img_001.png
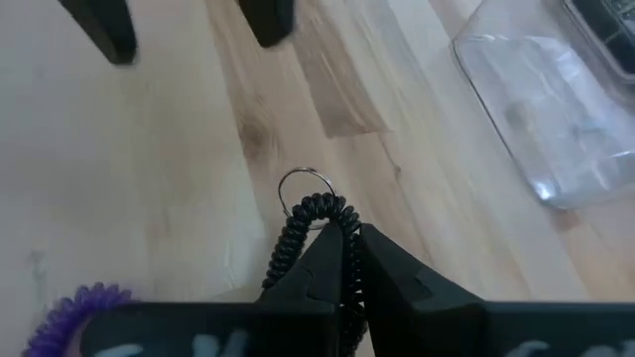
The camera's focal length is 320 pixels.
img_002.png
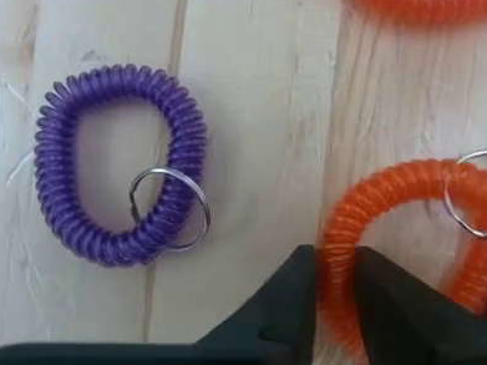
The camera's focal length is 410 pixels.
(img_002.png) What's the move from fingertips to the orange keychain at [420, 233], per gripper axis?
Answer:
The fingertips need to go 22 mm right, 7 mm up and 1 mm forward.
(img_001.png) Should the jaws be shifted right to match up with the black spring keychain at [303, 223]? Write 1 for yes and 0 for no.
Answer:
0
